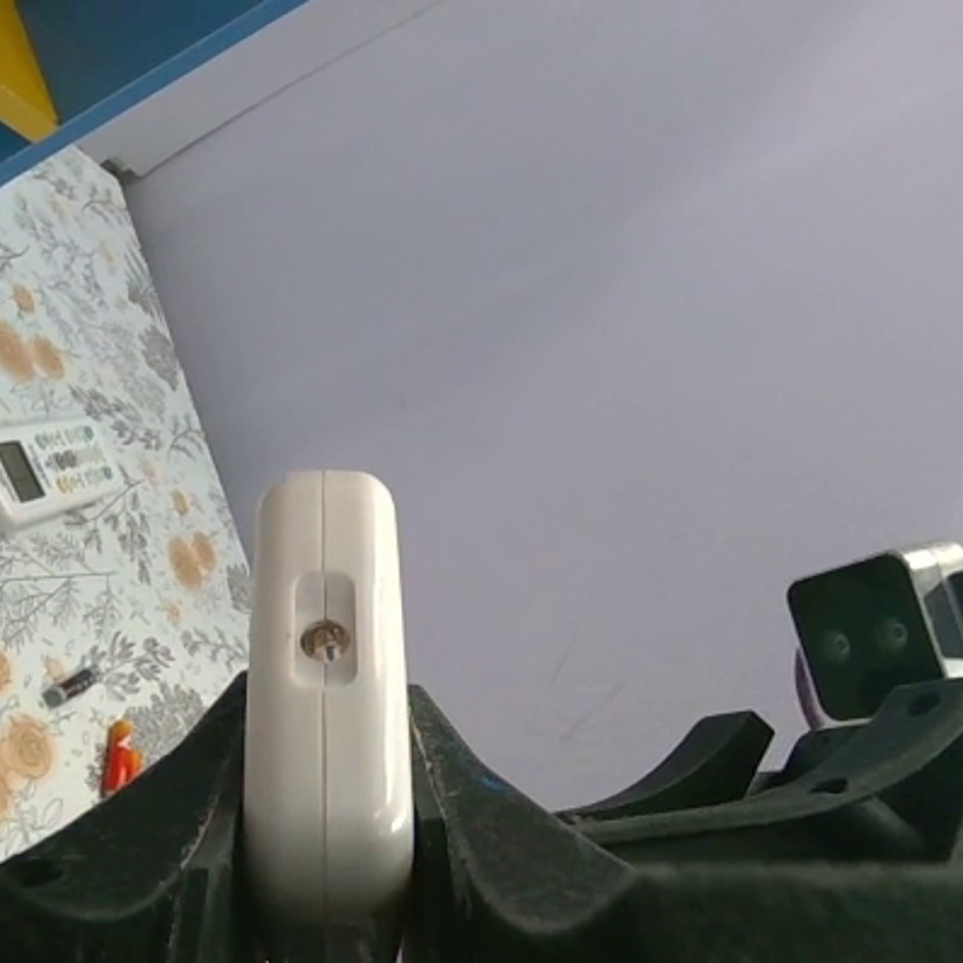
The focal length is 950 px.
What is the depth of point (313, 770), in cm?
9.0
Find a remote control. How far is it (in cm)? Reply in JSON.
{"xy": [27, 473], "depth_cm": 47.0}
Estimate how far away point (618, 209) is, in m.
0.729
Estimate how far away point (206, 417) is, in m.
0.826
